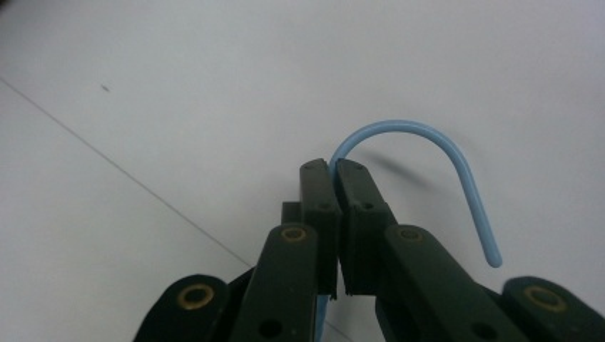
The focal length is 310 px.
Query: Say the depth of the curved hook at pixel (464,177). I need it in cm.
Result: 12.2 centimeters.
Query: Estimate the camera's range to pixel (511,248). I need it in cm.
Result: 11.8 centimeters.
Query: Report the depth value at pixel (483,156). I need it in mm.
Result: 128 millimeters.
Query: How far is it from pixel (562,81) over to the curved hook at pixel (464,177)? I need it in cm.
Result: 6.4 centimeters.
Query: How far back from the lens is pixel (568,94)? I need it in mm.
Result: 131 millimeters.
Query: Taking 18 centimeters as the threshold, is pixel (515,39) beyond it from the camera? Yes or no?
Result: No.
